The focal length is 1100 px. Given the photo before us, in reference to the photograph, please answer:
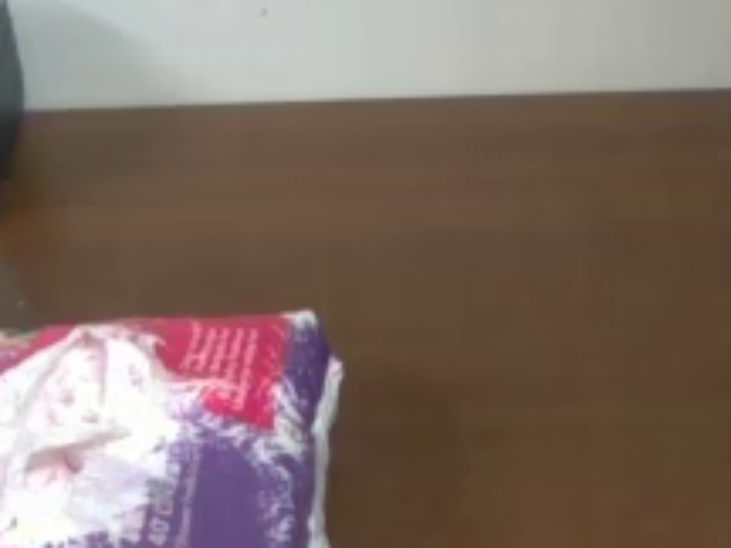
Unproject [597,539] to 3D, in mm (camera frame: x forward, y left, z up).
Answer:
(331, -71, -80)

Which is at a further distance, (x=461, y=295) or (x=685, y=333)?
(x=461, y=295)

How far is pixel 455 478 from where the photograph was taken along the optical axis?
0.360 meters

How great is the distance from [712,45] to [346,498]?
0.377 metres

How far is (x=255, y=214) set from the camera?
1.717 ft

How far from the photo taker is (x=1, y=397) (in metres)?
0.314

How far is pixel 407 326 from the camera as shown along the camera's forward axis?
0.434m

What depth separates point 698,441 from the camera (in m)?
0.363

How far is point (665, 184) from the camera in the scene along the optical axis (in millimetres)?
519

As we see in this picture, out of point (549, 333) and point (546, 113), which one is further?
point (546, 113)

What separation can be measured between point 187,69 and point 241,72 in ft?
0.099

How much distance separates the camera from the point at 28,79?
63.8 centimetres

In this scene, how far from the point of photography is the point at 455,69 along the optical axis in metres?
0.619

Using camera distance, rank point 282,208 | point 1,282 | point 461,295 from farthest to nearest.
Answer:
point 282,208, point 1,282, point 461,295

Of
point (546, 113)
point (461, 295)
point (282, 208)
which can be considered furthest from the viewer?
point (546, 113)

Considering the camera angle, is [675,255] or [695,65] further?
[695,65]

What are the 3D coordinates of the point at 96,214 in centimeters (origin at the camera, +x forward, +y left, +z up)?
(53.4, 12.5, 2.9)

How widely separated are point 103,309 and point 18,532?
0.202m

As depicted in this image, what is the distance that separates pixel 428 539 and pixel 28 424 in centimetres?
12.0

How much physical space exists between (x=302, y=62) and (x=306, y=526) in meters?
0.383

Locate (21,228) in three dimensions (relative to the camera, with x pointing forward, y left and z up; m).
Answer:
(0.526, 0.156, 0.022)

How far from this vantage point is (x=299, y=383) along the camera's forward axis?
12.88 inches

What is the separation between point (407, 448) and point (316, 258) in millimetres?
135
